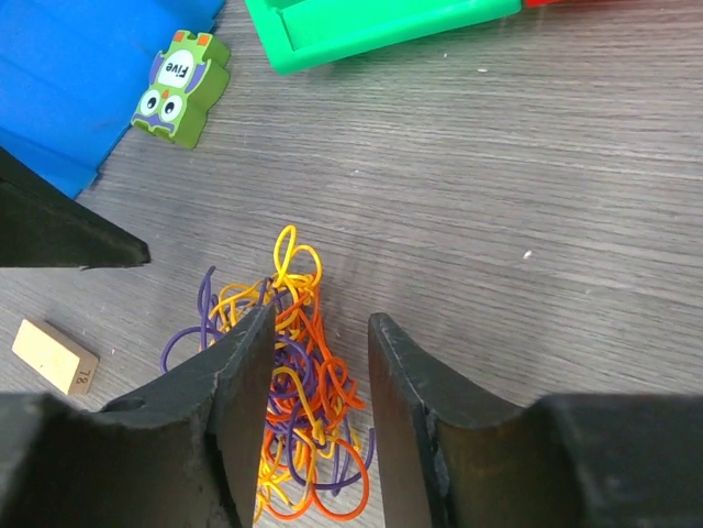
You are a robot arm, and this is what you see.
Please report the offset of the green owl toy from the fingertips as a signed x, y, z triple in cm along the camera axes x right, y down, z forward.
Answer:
(-8.4, -13.3, 14.4)
